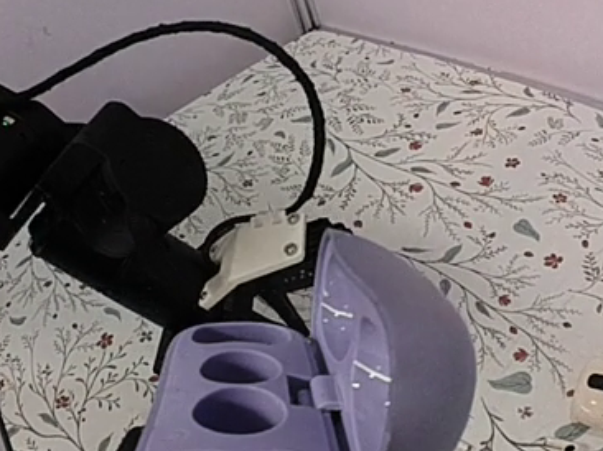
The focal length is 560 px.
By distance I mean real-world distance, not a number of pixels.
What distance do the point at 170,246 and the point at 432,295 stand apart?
10.73 inches

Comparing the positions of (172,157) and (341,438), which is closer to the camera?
(341,438)

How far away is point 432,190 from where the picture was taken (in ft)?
1.875

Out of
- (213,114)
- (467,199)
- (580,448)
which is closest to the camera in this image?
(580,448)

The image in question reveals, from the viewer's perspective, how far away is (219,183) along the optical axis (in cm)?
68.3

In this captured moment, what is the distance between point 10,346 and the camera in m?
0.550

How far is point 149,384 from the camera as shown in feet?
1.565

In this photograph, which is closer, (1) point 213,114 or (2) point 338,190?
(2) point 338,190

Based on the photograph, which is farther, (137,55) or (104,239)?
(137,55)

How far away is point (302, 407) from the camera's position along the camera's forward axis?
3.19 inches

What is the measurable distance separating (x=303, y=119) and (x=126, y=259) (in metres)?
0.465

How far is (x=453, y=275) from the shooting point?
1.592 ft

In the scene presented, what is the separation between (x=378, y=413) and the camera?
7.1 cm

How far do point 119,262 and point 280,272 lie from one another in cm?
9.5

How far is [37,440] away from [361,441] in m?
0.482

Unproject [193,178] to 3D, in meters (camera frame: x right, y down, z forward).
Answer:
(-0.055, -0.024, 0.282)

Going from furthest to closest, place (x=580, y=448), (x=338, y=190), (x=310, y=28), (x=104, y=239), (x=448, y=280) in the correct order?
1. (x=310, y=28)
2. (x=338, y=190)
3. (x=448, y=280)
4. (x=580, y=448)
5. (x=104, y=239)

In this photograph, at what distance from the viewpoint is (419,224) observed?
0.541 m

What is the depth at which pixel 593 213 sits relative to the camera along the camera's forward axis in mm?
484

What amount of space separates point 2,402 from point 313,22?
0.818 m

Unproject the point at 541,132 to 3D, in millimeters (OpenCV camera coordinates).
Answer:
(271, -97, 588)

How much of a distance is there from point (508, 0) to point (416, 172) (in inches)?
10.23

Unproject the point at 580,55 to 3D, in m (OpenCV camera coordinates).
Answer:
(0.339, -0.191, 0.595)
